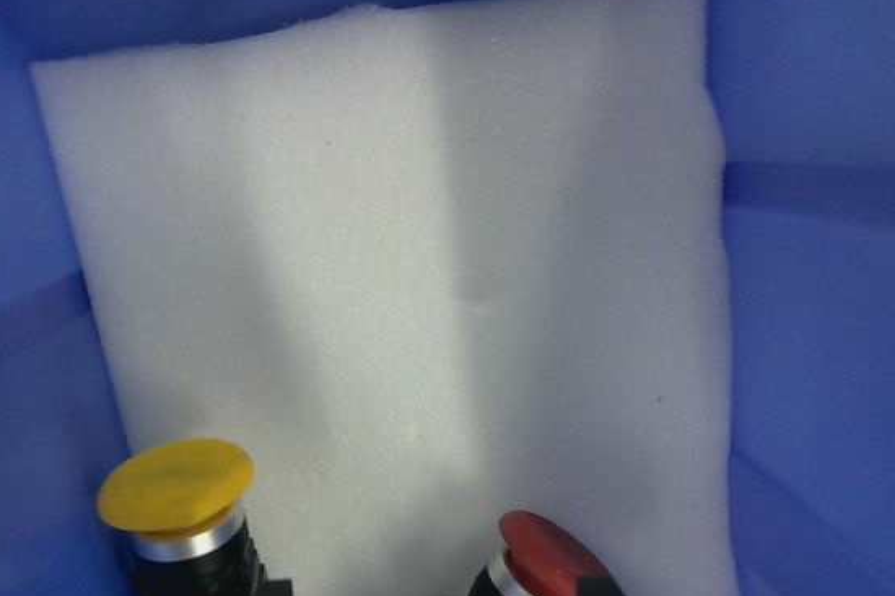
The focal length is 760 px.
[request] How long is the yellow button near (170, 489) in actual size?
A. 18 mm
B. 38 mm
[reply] B.
